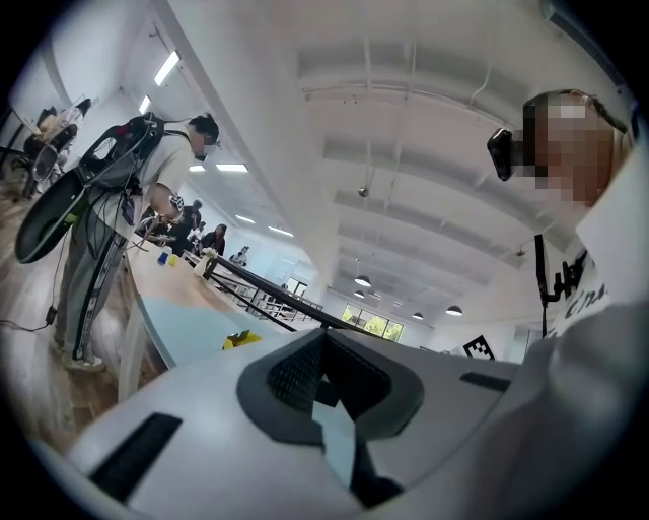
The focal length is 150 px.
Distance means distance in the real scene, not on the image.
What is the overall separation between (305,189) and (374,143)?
1428 mm

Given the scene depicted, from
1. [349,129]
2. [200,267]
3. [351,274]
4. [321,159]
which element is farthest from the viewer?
[351,274]

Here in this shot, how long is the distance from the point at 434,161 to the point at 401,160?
1.817ft

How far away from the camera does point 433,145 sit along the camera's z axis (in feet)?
5.535

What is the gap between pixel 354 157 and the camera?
2.455m

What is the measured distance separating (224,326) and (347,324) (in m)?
0.811

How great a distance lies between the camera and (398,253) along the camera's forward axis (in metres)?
4.552

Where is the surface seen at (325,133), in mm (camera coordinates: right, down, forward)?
(-11, -2129, 2265)

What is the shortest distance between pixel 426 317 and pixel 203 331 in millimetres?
7772

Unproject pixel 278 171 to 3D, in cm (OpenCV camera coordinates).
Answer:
(-64.8, -115.1, 189.3)

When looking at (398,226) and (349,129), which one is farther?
(398,226)

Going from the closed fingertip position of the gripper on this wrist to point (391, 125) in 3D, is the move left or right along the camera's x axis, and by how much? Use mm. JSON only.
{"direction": "right", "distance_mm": 945}

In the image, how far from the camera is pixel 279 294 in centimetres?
123.4

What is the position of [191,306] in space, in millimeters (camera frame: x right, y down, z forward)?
(-661, 252, 587)

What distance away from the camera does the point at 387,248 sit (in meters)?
4.672

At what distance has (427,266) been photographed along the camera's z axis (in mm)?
4543

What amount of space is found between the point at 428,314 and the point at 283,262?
21.859ft

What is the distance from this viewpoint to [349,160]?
8.133 feet

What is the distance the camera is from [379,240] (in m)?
4.743

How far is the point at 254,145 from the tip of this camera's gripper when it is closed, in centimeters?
196.2

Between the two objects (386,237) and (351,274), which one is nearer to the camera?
(386,237)

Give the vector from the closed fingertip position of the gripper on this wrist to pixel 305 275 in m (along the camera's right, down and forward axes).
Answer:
(-0.750, 0.717, 5.508)

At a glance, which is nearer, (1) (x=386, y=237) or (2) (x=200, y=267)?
(2) (x=200, y=267)

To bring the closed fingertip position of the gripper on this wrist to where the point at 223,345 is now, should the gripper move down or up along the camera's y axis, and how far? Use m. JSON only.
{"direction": "down", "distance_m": 0.271}

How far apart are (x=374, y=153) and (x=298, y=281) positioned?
4.644 metres

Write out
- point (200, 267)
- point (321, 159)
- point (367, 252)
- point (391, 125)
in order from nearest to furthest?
1. point (200, 267)
2. point (391, 125)
3. point (321, 159)
4. point (367, 252)

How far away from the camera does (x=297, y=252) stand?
5.565m
